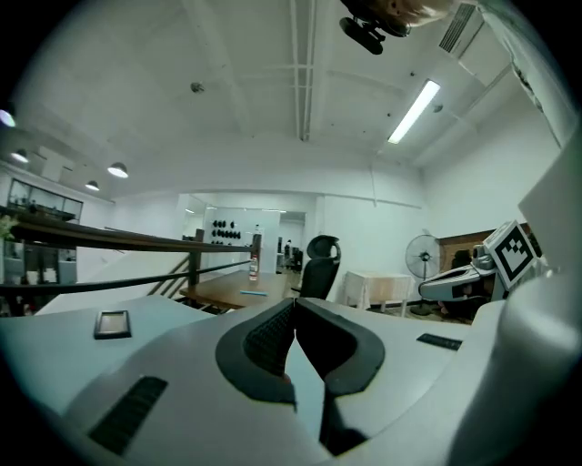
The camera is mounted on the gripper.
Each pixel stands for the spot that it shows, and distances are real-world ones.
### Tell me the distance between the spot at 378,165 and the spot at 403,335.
11.1 ft

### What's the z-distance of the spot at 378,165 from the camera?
8.2 ft

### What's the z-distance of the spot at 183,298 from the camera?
2.4 ft

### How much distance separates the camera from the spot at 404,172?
8.0 ft

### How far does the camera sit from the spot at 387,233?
7.5 ft

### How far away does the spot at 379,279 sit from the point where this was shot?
4.9 ft

